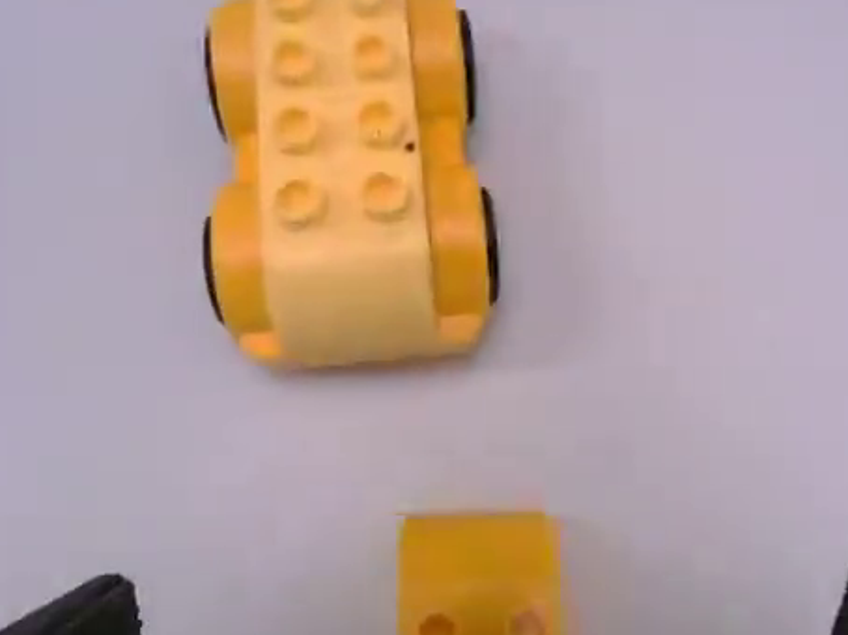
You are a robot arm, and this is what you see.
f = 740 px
fingertip distance (the small yellow block at (482, 570)): 4.2 cm
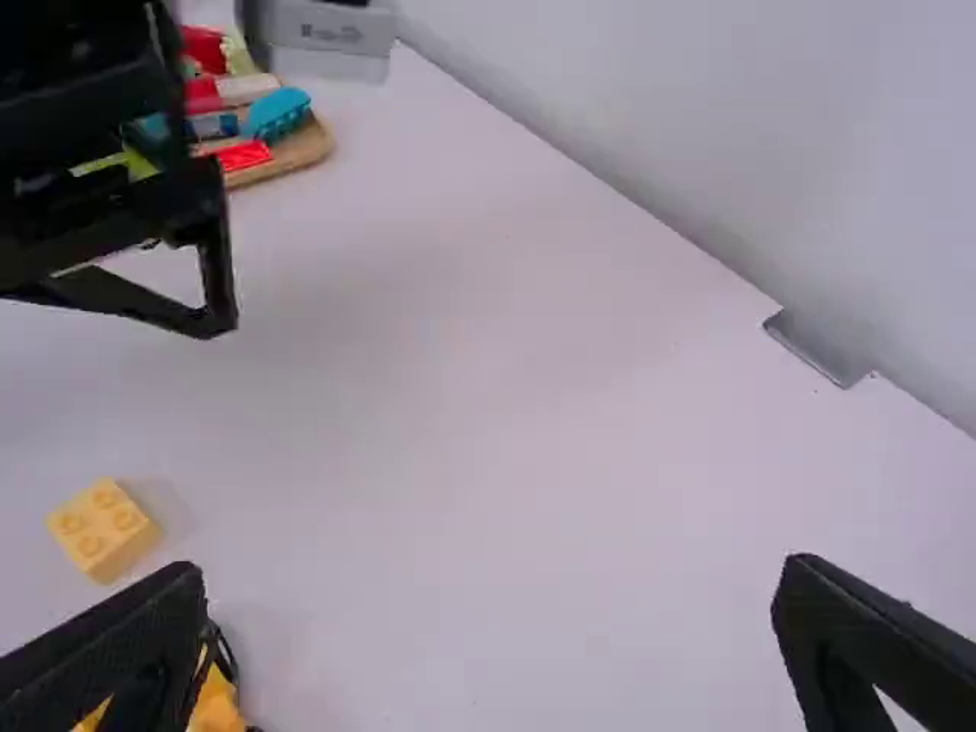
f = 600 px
fingertip distance (the yellow brick at (105, 528)): 24.4 cm
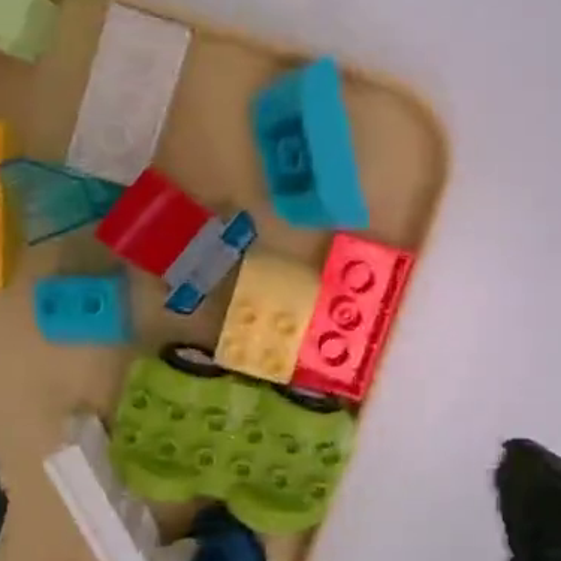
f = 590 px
fingertip distance (the white block at (127, 94)): 17.4 cm
